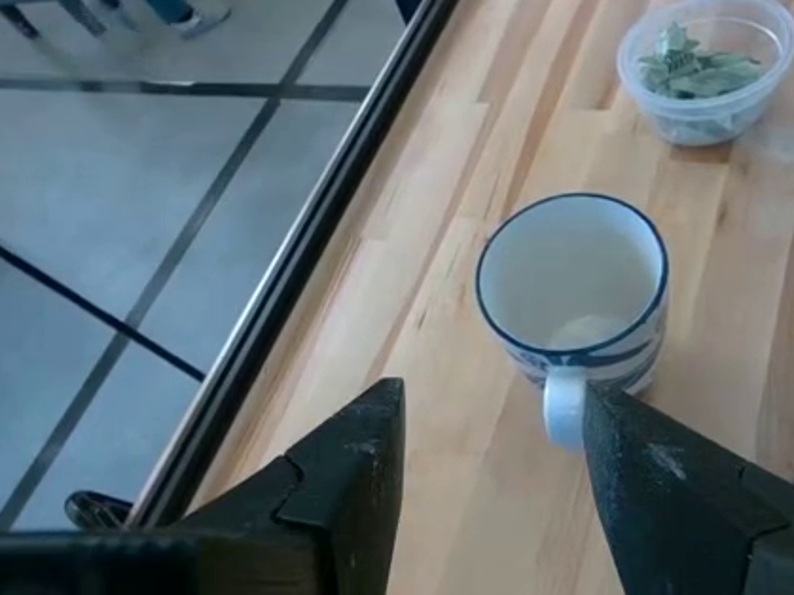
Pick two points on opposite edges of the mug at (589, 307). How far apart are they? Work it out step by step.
True size ≈ 10.9 cm
Endpoints: (533, 205), (635, 391)
Size in pixels = √((635 − 533)² + (391 − 205)²) = 212 px
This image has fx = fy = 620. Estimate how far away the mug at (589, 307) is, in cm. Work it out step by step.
Distance = focal length × true size ÷ size in pixels = 620 × 10.9 ÷ 212 = 31.9 cm
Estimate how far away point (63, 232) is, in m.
2.130
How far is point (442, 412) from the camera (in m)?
0.377
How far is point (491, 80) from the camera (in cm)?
52.7
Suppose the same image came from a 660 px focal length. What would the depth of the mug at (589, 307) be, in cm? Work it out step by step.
Distance = focal length × true size ÷ size in pixels = 660 × 10.9 ÷ 212 = 33.9 cm
